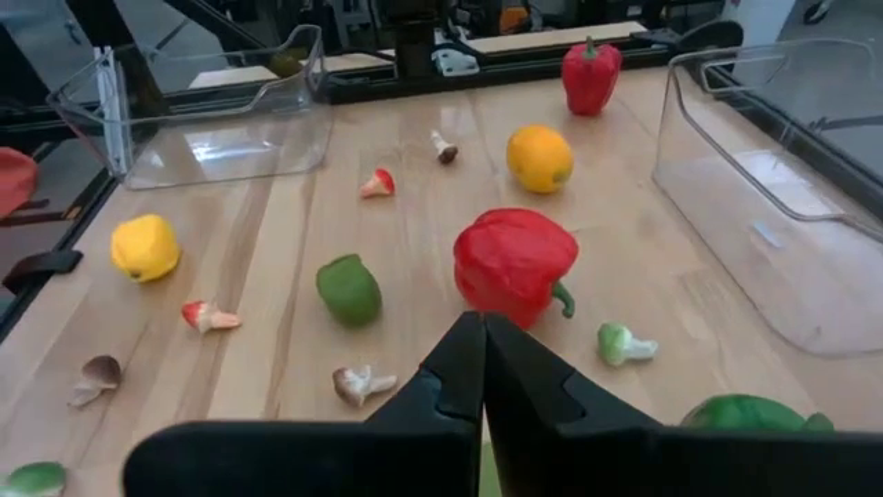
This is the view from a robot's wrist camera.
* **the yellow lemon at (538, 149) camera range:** 40.8 cm
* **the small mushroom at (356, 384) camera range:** 27.8 cm
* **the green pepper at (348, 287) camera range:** 31.7 cm
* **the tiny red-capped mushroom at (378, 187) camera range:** 44.4 cm
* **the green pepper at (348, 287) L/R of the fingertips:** left
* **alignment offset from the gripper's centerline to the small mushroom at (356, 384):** left: 6.7 cm; down: 12.0 cm
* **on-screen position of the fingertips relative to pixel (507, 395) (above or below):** above
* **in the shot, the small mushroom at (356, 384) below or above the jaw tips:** below
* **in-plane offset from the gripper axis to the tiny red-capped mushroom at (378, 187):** left: 7.8 cm; down: 4.1 cm
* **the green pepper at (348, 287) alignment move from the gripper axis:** left: 8.0 cm; down: 8.0 cm
